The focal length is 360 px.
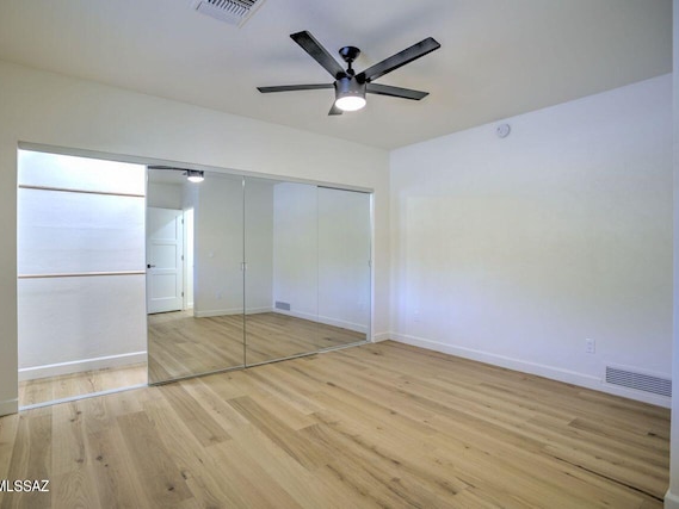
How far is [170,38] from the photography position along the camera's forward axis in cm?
247

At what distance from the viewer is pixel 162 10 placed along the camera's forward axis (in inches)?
85.8

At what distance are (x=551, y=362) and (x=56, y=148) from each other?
4998mm

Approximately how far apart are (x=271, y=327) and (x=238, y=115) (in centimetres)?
266

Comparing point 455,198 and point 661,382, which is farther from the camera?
point 455,198

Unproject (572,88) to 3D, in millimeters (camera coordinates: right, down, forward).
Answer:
(2091, -1495, 3317)

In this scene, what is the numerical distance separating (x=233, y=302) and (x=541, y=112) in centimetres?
395

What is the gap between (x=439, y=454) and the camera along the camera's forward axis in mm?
2335

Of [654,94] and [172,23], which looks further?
[654,94]

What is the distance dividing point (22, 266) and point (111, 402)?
1.75 m

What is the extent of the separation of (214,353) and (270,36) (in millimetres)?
3232

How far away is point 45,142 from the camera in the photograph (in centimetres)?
285

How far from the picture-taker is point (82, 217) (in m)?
3.81

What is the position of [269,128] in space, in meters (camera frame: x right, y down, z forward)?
(-0.81, -1.45, 4.10)

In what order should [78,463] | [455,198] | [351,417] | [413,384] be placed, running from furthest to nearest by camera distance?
1. [455,198]
2. [413,384]
3. [351,417]
4. [78,463]

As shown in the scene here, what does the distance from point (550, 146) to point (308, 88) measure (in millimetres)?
2635

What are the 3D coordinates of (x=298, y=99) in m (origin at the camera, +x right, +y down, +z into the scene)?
(-0.40, -1.50, 3.46)

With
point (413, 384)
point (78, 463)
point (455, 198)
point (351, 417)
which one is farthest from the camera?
point (455, 198)

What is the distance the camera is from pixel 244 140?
393 centimetres

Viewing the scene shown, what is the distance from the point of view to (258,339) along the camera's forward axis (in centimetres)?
452

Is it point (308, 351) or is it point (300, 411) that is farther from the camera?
point (308, 351)

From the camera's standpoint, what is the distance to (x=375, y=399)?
3168 mm

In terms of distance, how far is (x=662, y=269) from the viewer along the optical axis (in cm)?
312
